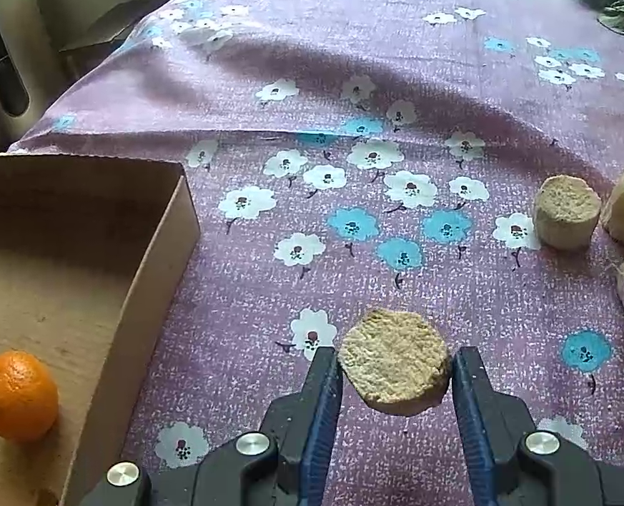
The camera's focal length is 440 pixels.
Operator: How far from the camera would you say the point at (452, 364) is?
Robot: 11.1 centimetres
Operator: How far from the camera would you say the point at (164, 108) is?
Robot: 28.0 centimetres
Operator: How far from the camera would you say the point at (89, 474) is?
Robot: 11.6 centimetres
Operator: How far from the camera would you say the point at (277, 347) is?
Robot: 16.5 centimetres
Operator: How far from the camera would you say the point at (299, 206) is?
Robot: 20.7 centimetres
Operator: How far from the camera would you say the point at (491, 460) is?
Robot: 7.1 centimetres
